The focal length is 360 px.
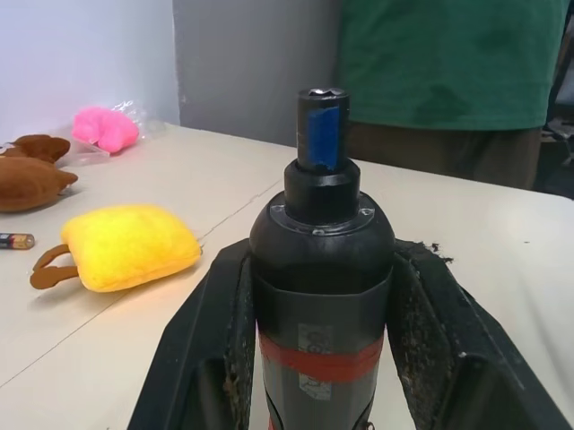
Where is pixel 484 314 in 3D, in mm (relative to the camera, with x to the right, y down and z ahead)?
(36, 18, 65)

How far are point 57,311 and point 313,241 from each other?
0.251 meters

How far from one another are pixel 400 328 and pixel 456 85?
1.877 feet

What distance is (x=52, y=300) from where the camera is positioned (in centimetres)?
25.8

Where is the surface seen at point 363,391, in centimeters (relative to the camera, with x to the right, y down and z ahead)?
(2.0, 4.5, 9.2)

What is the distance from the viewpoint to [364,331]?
0.080 metres

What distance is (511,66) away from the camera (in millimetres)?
516

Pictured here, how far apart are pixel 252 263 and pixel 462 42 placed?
22.80 inches

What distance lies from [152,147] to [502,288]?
0.554 meters

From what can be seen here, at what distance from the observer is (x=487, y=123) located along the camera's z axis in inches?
21.92

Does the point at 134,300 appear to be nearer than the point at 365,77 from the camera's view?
Yes

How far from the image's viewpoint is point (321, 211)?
0.073 m

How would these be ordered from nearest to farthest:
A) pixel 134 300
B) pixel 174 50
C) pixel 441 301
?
pixel 441 301 < pixel 134 300 < pixel 174 50

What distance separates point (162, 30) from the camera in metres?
0.750

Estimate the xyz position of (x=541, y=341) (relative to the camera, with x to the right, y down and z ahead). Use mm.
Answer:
(180, 86, 248)

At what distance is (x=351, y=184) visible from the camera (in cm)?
7.3

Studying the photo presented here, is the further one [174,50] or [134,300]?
[174,50]

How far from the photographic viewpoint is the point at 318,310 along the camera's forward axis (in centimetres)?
7.5

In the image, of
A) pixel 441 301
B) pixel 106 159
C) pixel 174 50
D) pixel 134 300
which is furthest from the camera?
pixel 174 50

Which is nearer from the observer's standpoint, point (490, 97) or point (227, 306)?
point (227, 306)

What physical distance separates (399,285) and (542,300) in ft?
0.929

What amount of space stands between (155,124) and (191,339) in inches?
30.04

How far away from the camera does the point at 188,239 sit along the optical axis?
28.2cm
